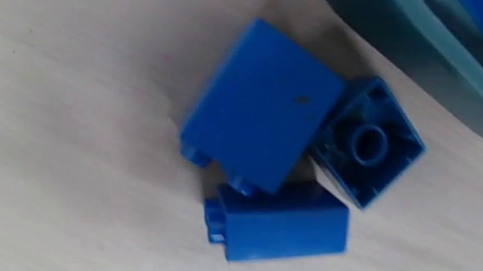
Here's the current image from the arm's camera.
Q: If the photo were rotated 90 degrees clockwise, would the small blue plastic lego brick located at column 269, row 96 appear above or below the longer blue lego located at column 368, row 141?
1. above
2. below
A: 1.
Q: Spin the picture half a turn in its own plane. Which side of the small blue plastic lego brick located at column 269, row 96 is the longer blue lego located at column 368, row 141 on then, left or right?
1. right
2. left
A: 2.
